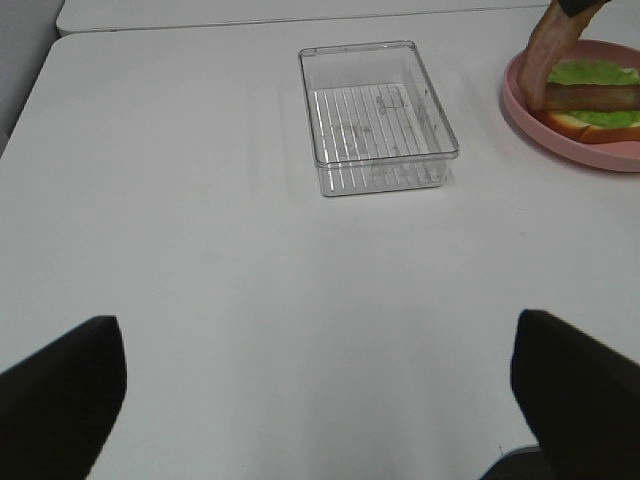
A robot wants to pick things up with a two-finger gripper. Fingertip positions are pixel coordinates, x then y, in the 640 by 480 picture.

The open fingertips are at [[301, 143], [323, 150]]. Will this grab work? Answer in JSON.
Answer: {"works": false, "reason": "off_balance"}

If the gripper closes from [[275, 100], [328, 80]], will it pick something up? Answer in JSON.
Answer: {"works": false, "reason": "off_balance"}

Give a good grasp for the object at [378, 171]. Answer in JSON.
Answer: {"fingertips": [[291, 146], [329, 128]]}

